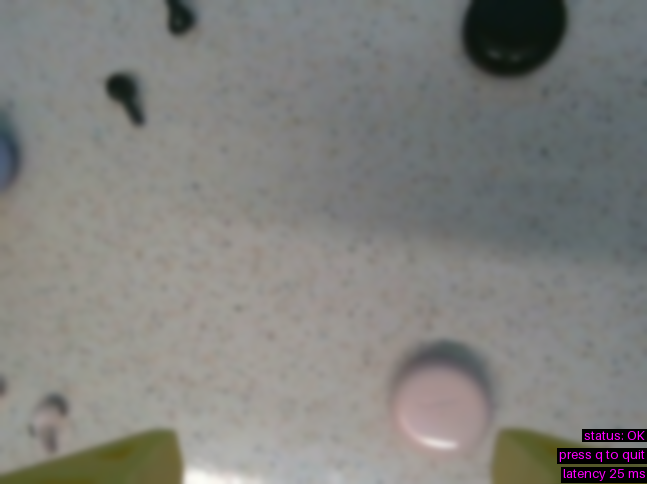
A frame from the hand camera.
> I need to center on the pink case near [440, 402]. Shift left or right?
right
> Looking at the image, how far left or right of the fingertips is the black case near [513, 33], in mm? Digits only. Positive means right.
87
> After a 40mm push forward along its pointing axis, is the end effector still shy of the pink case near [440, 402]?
Yep.
